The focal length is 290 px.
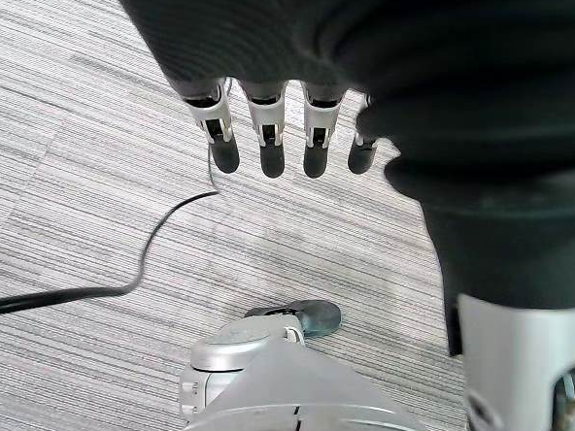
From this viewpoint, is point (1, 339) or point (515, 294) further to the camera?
point (1, 339)

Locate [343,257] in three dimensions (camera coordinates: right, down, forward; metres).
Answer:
(0.113, 0.085, 0.584)

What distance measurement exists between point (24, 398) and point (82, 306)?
0.15 metres

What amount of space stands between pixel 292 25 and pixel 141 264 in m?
0.55

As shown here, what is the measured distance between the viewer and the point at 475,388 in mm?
58

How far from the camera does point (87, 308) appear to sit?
506 mm

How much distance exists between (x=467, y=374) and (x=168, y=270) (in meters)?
0.54

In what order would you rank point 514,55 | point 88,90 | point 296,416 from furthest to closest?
point 88,90 > point 296,416 > point 514,55

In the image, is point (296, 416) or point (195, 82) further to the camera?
point (296, 416)

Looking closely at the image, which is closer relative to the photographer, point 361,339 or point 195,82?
point 195,82

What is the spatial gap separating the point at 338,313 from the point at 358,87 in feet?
1.77

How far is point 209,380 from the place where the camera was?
271 millimetres

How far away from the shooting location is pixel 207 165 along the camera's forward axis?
0.59 metres

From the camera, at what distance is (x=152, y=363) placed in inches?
19.65

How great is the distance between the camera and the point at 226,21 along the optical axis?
0.216ft

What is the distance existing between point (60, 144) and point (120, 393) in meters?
0.45

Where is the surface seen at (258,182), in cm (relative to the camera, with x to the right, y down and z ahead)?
(-5.8, -6.6, 59.9)

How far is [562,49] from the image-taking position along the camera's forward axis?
0.04m

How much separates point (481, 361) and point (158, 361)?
557mm

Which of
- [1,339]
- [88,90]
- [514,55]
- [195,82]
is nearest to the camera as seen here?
[514,55]

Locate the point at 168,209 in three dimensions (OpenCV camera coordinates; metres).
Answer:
(-0.223, -0.012, 0.562)

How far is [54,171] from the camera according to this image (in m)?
0.55

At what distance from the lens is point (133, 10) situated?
0.07 m
